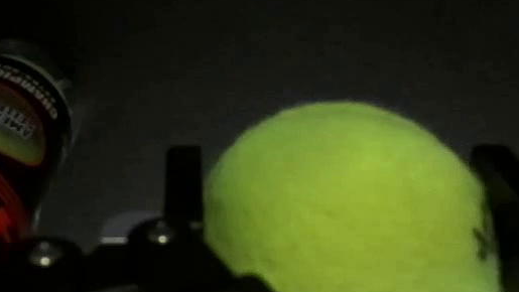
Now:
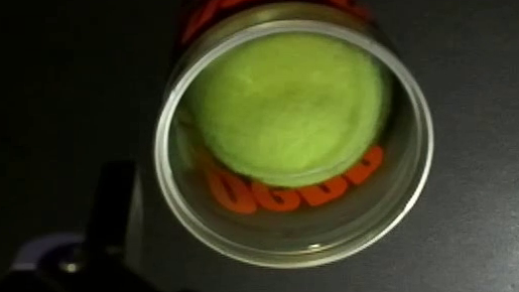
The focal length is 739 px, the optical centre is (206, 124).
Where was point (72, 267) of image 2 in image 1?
on the gripper
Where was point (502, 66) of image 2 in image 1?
hidden
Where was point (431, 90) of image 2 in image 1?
hidden
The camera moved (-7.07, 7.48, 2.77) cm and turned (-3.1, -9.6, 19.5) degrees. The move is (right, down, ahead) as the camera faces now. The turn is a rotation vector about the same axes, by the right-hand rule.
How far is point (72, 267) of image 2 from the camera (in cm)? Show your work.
Match in image 1: it moves with the camera, so can't triangulate
Depth by eye ≈ 11.3 cm
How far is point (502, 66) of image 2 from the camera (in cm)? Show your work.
Match in image 1: hidden, so can't triangulate
Depth by eye ≈ 42.1 cm
